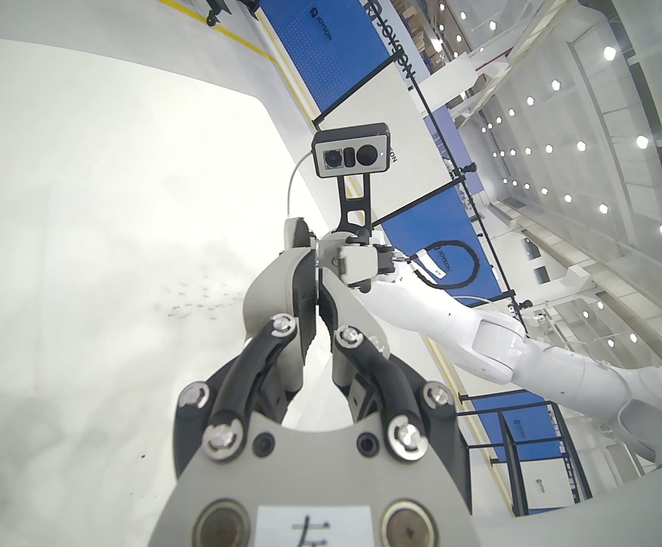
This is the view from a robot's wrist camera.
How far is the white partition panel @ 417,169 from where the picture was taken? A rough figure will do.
258 centimeters
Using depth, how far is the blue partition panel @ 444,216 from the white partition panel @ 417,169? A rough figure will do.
59 centimeters
